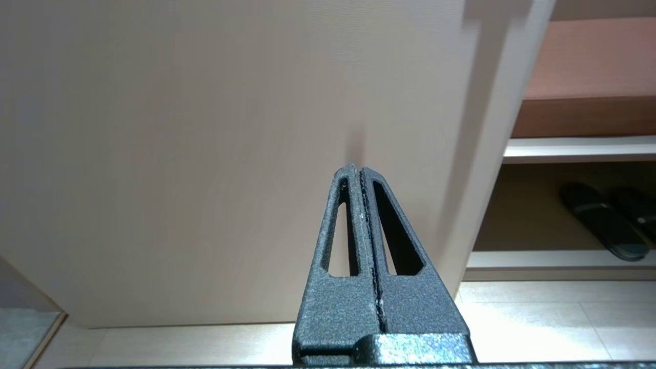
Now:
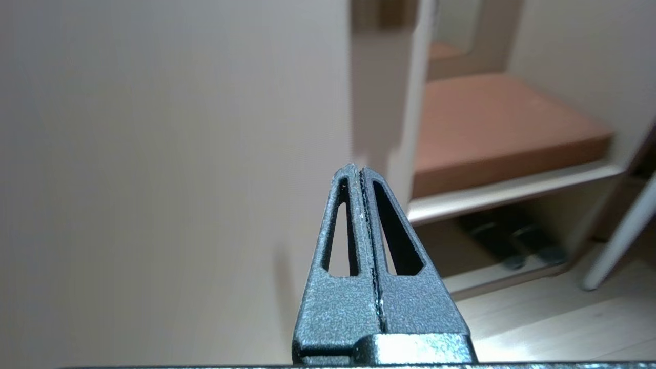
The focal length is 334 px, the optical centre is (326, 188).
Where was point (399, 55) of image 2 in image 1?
out of view
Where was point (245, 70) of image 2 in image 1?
out of view
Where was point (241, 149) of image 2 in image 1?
out of view
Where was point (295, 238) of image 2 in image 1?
[375, 130]
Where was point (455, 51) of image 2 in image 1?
out of view
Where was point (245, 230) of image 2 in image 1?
[323, 107]
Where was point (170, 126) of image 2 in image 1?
out of view
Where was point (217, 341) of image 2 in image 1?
[276, 240]
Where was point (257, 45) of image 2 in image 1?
out of view
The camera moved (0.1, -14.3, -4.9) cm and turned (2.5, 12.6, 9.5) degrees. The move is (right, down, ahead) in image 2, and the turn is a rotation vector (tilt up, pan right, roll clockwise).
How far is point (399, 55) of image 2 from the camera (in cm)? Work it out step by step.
In image 1: out of view, so can't triangulate
Depth ≈ 39.8 cm
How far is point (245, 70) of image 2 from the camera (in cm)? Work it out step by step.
In image 1: out of view, so can't triangulate
Depth ≈ 35.9 cm
